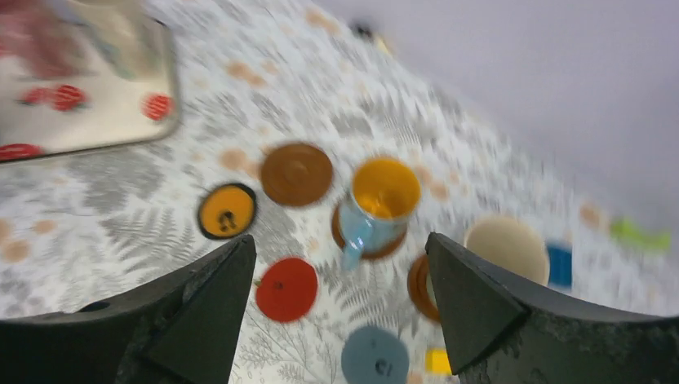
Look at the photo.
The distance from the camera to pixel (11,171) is 48 cm.
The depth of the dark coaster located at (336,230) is 50 cm.
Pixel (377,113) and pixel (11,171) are 53 cm apart.
